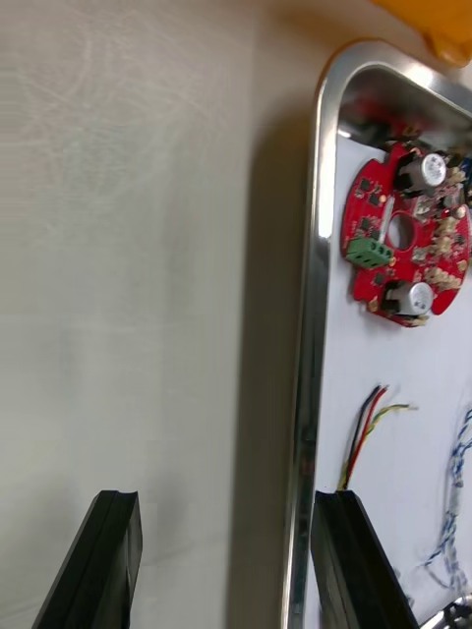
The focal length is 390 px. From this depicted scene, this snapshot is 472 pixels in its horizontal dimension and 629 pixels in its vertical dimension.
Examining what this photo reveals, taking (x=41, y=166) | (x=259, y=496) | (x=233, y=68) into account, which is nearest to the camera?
(x=41, y=166)

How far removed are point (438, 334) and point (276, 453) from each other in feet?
0.419

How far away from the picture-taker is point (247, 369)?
0.558 feet

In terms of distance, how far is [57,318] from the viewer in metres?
0.127

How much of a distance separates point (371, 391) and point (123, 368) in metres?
0.134

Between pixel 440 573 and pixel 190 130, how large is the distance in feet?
1.012

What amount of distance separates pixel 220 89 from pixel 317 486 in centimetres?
18.9

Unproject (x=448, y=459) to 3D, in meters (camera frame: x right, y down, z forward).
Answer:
(0.147, 0.096, 0.255)

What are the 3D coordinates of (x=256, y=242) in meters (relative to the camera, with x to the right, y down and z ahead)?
(0.012, -0.031, 0.166)

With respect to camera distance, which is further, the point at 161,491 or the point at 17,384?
the point at 161,491

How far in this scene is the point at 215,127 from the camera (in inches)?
5.94

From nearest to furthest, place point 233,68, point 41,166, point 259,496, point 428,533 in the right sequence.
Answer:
1. point 41,166
2. point 233,68
3. point 259,496
4. point 428,533

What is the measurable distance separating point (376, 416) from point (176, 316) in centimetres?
13.0

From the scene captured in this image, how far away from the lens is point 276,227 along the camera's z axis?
0.171m

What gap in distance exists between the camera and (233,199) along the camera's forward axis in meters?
0.158

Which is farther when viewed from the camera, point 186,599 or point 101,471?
point 186,599

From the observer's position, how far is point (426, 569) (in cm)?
24.9

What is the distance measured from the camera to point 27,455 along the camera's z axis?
12.6 cm

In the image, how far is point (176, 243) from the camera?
147mm

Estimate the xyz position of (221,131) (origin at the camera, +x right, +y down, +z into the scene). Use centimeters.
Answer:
(-0.2, -7.2, 15.2)

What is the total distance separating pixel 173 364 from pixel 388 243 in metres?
0.119

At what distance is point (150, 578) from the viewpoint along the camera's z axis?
154 mm

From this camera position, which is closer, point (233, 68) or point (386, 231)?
point (233, 68)
